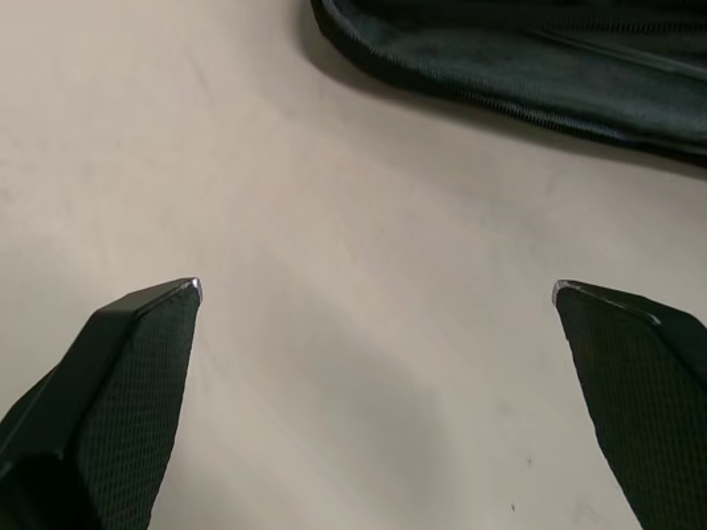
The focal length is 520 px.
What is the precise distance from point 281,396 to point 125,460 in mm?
75

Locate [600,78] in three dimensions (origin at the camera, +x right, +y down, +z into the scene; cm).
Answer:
(9.5, -7.1, 20.0)

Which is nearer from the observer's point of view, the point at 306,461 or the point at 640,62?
the point at 306,461

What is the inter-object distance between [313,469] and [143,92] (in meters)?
0.144

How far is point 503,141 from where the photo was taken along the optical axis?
0.205 m

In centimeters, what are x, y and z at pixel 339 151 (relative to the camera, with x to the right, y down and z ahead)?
(-0.5, -4.1, 18.9)

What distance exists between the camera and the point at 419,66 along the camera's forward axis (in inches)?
7.84

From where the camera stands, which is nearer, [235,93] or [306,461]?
[306,461]

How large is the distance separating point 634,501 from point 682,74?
18.2cm

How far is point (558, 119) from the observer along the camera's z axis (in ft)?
0.687

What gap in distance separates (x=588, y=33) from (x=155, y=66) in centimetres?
16.4

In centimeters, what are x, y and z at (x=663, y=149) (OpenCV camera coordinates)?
(12.8, -4.8, 21.8)

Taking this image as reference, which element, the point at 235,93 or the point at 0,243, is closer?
the point at 0,243

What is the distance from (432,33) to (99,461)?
182 mm

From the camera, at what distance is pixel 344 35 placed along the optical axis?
0.196 m

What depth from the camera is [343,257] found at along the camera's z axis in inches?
6.55

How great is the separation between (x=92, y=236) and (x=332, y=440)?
9.1 centimetres

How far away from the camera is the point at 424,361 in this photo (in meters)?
0.151

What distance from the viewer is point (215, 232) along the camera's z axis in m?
0.162

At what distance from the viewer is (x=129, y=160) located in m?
0.169

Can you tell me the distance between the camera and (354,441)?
137mm
